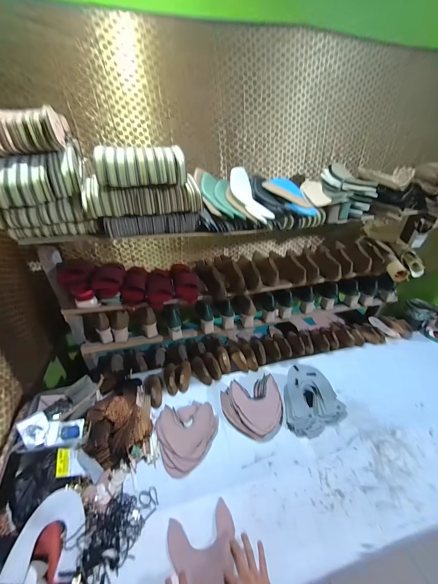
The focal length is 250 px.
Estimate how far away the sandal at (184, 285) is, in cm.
96.4
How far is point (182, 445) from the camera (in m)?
0.806
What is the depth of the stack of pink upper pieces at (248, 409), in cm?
87.0
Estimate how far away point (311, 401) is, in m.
0.800
